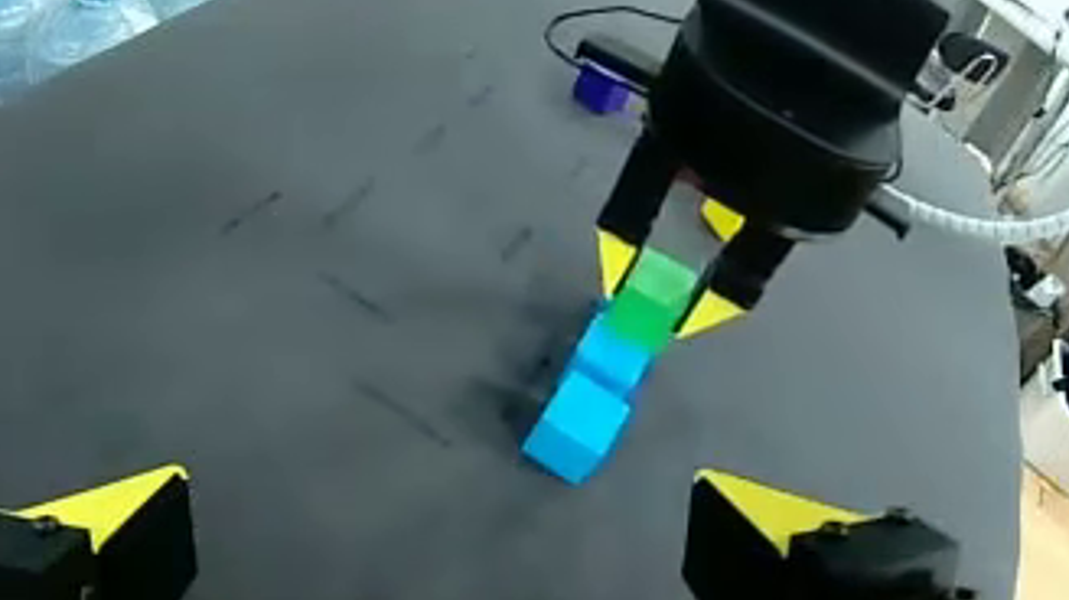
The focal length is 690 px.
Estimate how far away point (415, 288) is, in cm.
33.5
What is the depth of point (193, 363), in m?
0.28
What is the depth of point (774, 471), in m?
0.30
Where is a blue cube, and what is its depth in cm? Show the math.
Position in the image: (578, 428)
Edge pixels: (553, 470), (602, 389)
Span in pixels = √((602 − 553)² + (470 − 389)²) = 95 px
Real span ≈ 3.9 cm
Depth = focal length × real span ÷ span in pixels = 690 × 3.9 ÷ 95 = 28.3 cm
